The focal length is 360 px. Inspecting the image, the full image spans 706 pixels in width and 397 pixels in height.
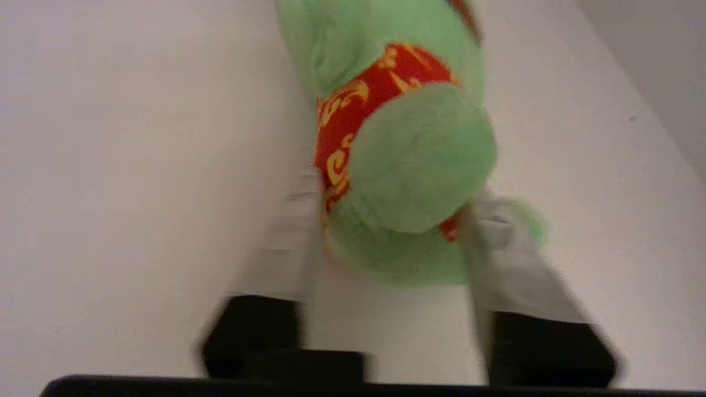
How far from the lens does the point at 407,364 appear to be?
15.2 cm

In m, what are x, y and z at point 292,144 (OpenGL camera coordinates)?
(-0.036, 0.031, -0.202)

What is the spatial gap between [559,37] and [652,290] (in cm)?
25.4

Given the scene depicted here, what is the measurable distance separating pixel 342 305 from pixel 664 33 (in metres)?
0.344

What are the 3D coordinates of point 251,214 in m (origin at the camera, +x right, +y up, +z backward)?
(-0.051, -0.007, -0.174)

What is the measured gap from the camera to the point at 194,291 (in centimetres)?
15.0

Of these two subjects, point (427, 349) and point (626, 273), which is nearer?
point (427, 349)

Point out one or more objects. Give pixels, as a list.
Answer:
- frog (420,155)

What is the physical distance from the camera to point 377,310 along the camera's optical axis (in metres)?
0.162

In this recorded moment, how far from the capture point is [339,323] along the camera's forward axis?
156 millimetres

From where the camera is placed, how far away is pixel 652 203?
0.791ft

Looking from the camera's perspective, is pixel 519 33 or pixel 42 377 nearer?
pixel 42 377

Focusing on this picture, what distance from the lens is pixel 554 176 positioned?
235 mm

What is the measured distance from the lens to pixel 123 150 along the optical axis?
0.179 meters

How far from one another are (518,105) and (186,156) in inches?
9.18

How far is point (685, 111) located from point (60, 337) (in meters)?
0.415

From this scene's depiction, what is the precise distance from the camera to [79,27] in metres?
0.219

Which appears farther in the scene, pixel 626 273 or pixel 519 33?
pixel 519 33
